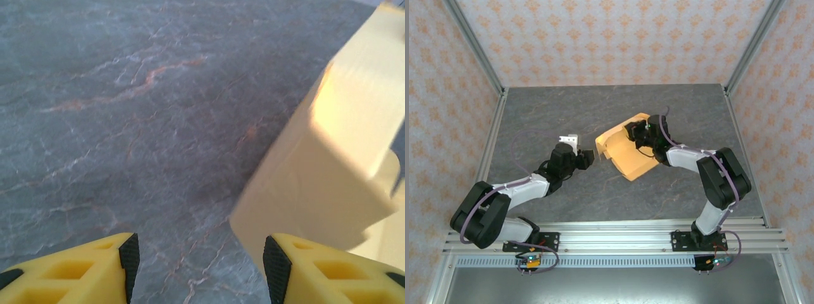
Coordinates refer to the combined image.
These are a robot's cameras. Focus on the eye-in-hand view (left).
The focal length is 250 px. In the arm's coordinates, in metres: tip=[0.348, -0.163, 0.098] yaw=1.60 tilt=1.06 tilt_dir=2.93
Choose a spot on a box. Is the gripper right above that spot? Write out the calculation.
Box: at (329, 159)
Going straight down, the gripper lands at: (153, 271)
Gap right in the picture ≈ 0.043 m
Gap up in the picture ≈ 0.030 m
Picture right, in the arm's axes = (cos(yaw), sin(yaw)) = (cos(1.60), sin(1.60)) = (-0.029, 1.000)
Picture up, in the arm's axes = (-sin(yaw), cos(yaw)) = (-1.000, -0.029)
Move = gap right * picture right + gap up * picture up = 0.043 * (-0.029, 1.000) + 0.030 * (-1.000, -0.029) = (-0.031, 0.042) m
Target = tip + move = (0.348, -0.163) + (-0.031, 0.042) = (0.317, -0.121) m
Length of the move = sqrt((-0.031)^2 + 0.042^2) = 0.052 m
Lined up (within 0.02 m)? 0.052 >= 0.02, so no
